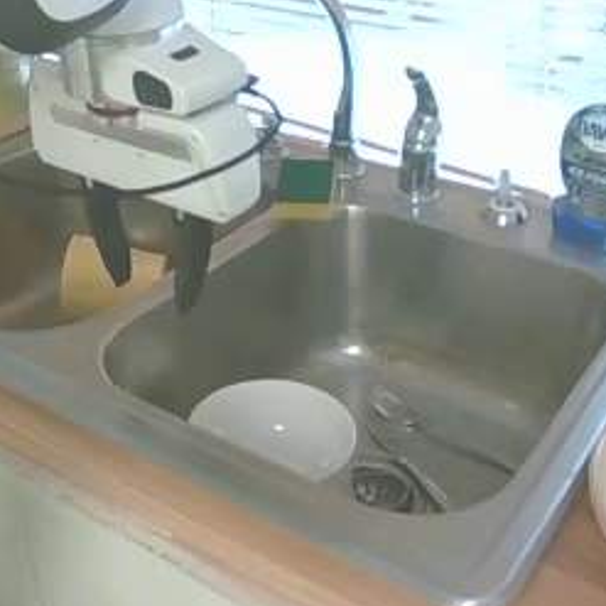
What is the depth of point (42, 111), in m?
0.717
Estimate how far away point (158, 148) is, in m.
0.652
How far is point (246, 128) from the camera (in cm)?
63.6
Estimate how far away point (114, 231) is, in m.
0.746
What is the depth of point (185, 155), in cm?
63.7
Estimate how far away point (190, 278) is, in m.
0.696
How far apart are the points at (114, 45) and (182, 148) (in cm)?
8.0
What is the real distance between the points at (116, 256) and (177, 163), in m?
0.148
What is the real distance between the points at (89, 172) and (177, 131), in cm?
12.5
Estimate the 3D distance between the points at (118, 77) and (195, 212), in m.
0.104
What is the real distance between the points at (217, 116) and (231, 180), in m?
0.043
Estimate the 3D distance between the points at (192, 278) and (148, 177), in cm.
8.4
